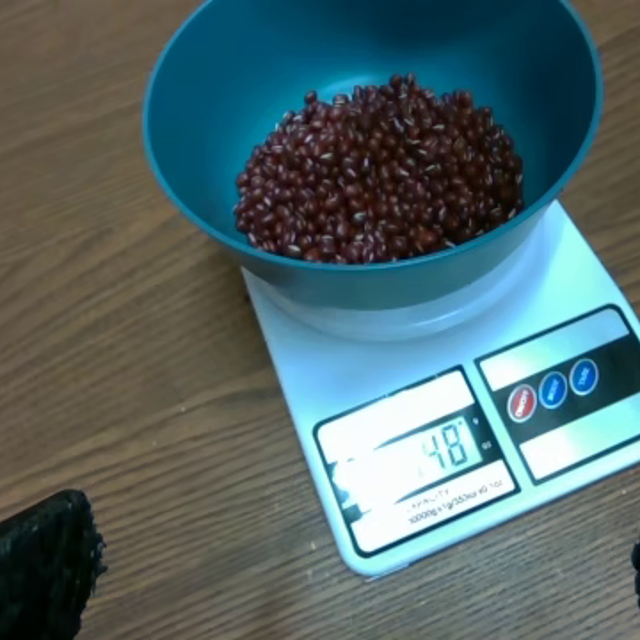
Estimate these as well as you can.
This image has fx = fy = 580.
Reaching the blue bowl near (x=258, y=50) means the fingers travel 5.5 centimetres to the left, 6.8 centimetres up and 21.7 centimetres forward.
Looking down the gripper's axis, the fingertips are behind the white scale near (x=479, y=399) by 12.9 centimetres.
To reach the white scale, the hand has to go right.
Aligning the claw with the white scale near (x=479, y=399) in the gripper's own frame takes 4.1 centimetres to the right and 6.1 centimetres down.
